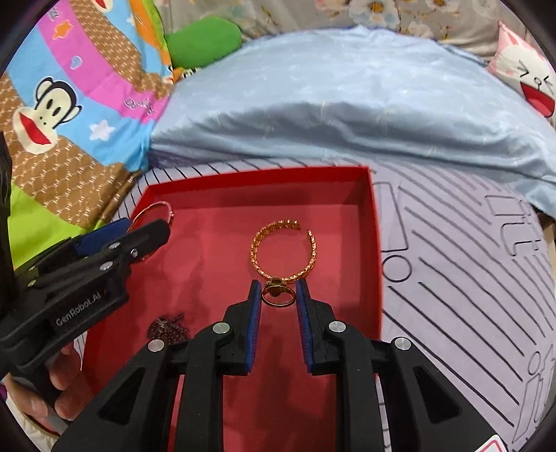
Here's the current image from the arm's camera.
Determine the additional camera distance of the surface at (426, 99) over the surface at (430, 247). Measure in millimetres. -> 73 mm
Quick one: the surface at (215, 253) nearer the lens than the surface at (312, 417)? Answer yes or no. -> No
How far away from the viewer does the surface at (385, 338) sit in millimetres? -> 129 mm
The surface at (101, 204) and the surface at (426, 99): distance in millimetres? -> 578 mm
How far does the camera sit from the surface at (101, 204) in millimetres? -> 293 mm
